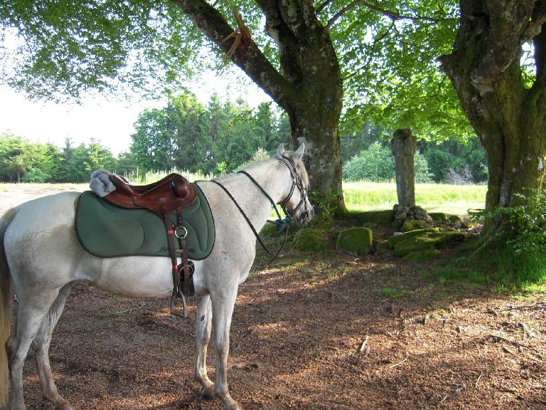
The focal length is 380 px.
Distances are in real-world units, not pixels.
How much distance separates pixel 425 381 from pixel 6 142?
113 ft

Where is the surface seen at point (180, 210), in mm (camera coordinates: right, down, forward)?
(-740, 41, 3067)

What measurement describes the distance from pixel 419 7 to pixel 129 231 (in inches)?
447

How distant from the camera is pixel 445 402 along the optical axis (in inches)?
125

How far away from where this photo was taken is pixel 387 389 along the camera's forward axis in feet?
11.2

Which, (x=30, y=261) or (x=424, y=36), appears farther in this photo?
(x=424, y=36)

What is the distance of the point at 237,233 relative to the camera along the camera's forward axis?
3.23 meters

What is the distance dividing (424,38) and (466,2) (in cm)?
362

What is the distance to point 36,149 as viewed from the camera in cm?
3075

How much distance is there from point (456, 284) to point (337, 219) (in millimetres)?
3689

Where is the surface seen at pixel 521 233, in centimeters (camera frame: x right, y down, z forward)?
(409, 47, 629)

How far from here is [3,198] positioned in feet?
56.2

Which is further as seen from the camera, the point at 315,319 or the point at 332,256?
the point at 332,256

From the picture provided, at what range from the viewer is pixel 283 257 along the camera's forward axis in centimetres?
819

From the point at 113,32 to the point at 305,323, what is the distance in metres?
10.3

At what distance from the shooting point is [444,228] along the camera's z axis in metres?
9.05

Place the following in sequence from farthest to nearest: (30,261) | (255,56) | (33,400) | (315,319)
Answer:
(255,56) → (315,319) → (33,400) → (30,261)

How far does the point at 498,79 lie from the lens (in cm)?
624

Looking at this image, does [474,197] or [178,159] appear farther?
[178,159]

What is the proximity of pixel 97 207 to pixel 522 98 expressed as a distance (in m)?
6.88

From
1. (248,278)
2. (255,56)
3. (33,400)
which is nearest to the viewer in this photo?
(33,400)

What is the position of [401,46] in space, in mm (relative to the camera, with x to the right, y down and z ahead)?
(3599, -4419, 10703)

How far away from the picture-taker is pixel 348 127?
12405 mm
